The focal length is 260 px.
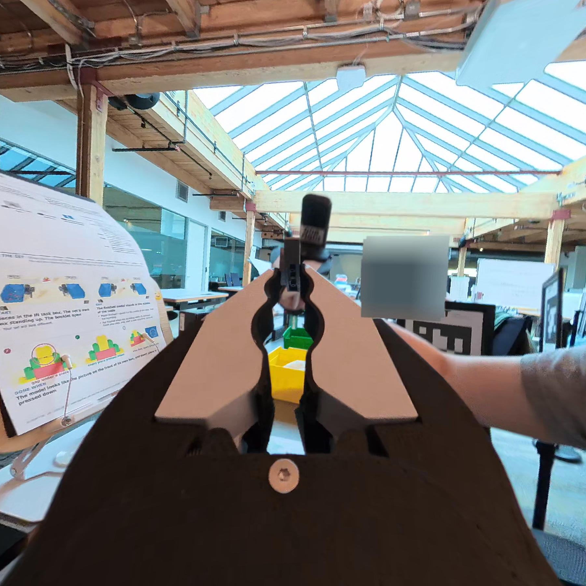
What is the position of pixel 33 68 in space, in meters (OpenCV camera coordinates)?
(-2.718, -2.345, 2.748)

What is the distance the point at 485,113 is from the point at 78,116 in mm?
6510

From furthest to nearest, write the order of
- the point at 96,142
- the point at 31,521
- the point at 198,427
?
the point at 96,142, the point at 31,521, the point at 198,427

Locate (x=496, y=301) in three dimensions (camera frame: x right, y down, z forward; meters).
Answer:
(2.731, 0.122, 3.542)

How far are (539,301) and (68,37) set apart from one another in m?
5.987

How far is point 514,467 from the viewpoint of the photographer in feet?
5.310

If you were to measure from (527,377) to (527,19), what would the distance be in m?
2.209

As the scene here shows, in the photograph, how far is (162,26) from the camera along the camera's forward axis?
2474mm

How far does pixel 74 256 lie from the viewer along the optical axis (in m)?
0.442

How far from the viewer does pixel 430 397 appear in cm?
6.8

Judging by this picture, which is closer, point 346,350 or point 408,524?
point 408,524

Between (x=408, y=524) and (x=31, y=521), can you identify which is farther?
(x=31, y=521)

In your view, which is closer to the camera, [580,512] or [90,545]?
[90,545]

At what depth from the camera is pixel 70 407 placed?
0.369m

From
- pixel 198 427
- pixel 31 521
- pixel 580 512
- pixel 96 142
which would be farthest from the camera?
pixel 96 142

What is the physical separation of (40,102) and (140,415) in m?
5.199

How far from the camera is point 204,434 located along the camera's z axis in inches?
2.44

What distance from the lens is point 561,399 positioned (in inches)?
13.14

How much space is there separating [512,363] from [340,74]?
2.735 metres

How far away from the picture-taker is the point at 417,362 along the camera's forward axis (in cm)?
7.8

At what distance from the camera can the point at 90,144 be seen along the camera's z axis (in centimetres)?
271.7

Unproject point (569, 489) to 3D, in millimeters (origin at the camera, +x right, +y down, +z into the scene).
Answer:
(1544, 1098, 1472)

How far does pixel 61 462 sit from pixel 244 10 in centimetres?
334.6
